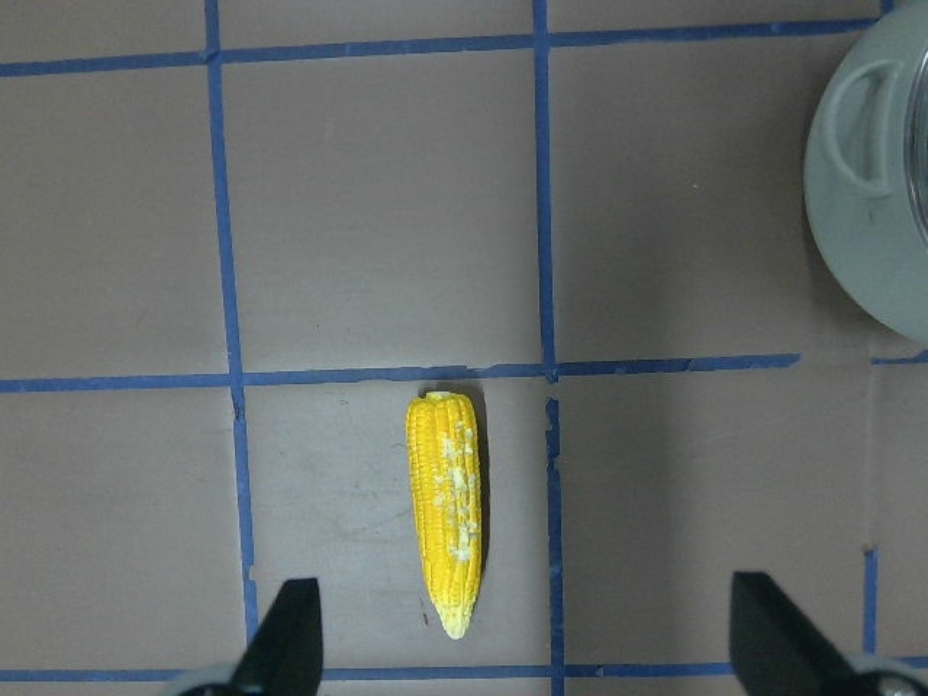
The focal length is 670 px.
which way in the cam pic up or down so the jaws face the pot handle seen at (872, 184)
=> Up.
How far to the left or right of where the gripper is pointing is the pot handle?
=> Right 20.7 cm.
Check the distance from my fingertips to the corn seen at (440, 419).
=> About 31.4 cm.
Along the gripper's pointing direction, would the pot handle lie beyond a 15 cm advance?
=> Yes.
